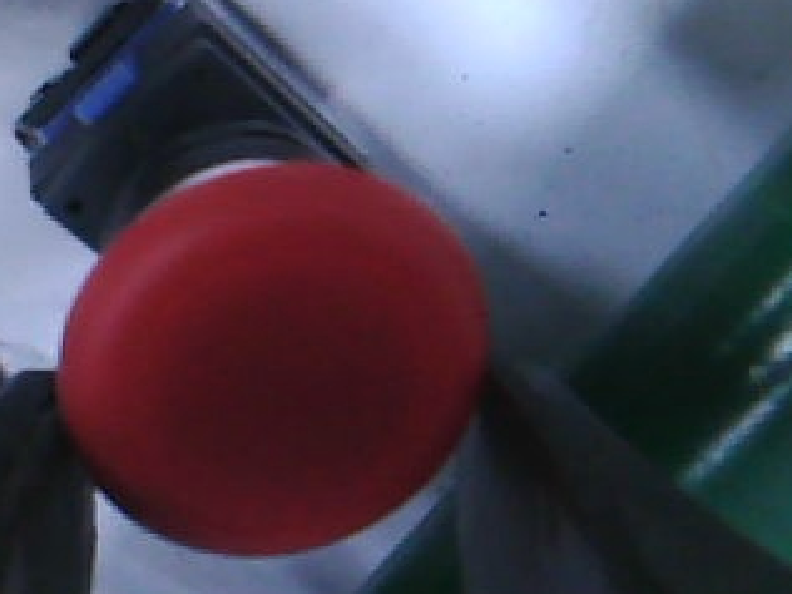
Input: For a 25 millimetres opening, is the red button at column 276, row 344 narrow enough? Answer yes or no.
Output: No
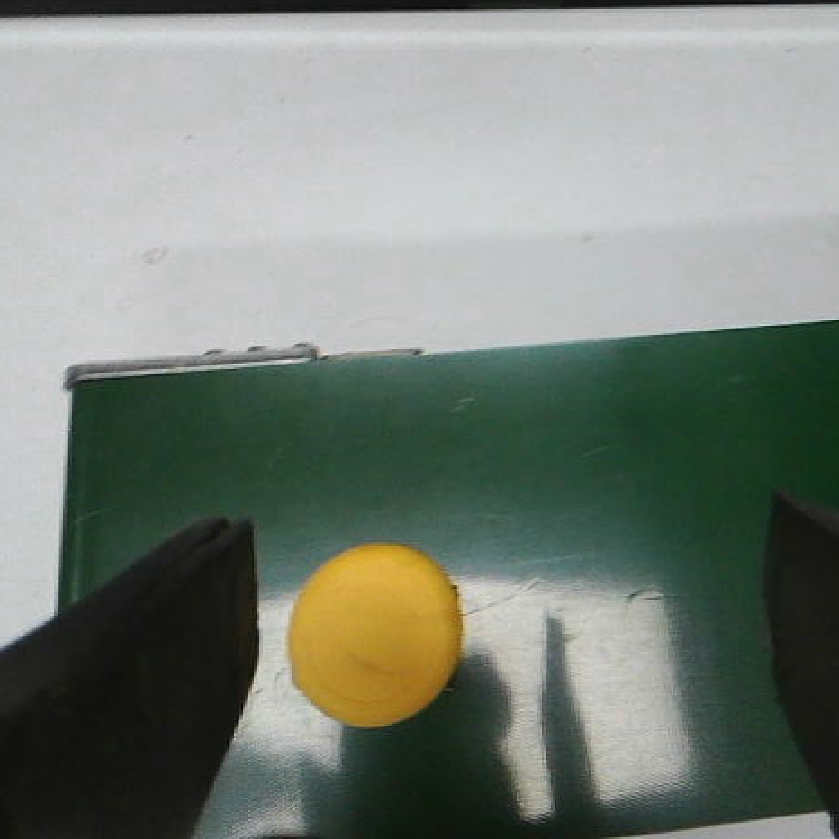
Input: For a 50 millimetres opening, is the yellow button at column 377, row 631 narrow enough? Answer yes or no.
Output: Yes
